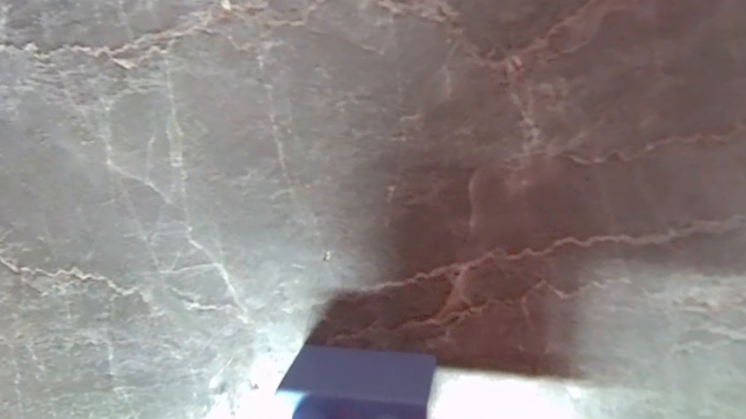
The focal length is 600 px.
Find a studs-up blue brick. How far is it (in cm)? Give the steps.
Location: (344, 387)
Edges: (281, 383), (430, 393)
Apparent size = sqrt((430 - 281)**2 + (393 - 383)**2) = 149 px
True size ~ 3.1 cm
Distance from the camera = focal length * true size / apparent size = 600 * 3.1 / 149 = 12.5 cm
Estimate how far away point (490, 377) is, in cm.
13.7
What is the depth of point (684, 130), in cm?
12.3
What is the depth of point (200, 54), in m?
0.131
